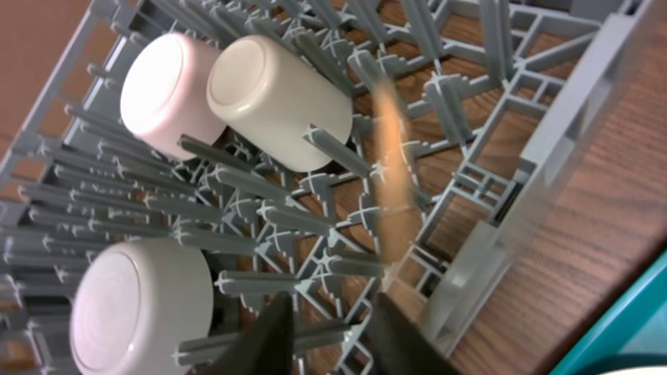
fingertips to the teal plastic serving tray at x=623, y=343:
18.2 cm
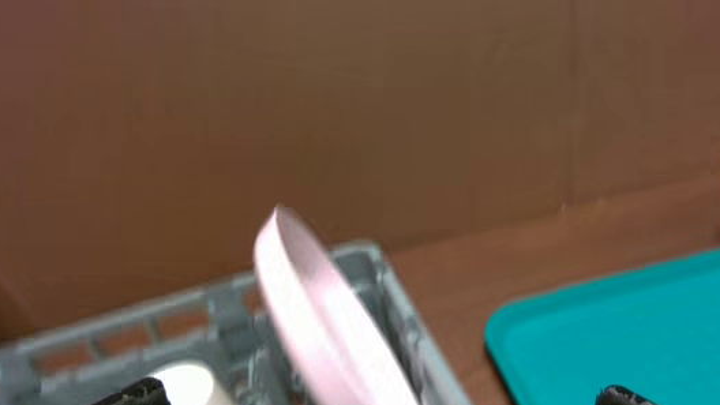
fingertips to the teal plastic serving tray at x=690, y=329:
38.5 cm
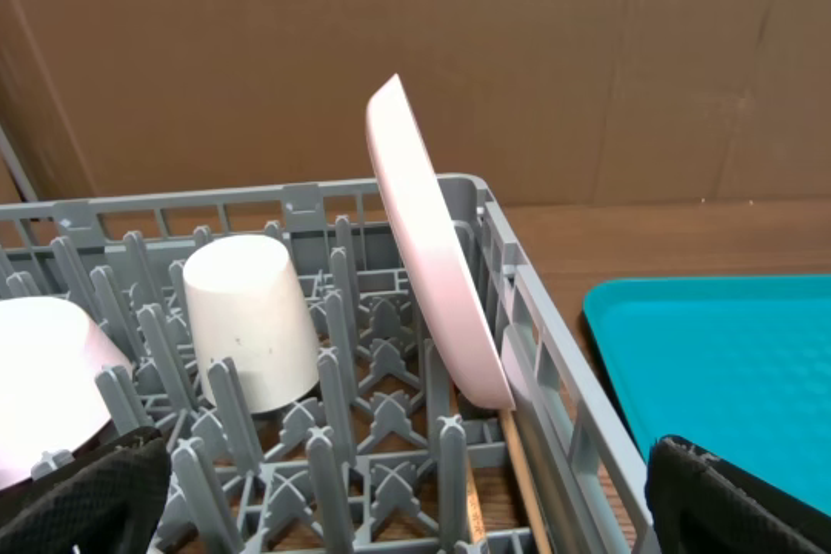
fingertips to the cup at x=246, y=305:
18.3 cm
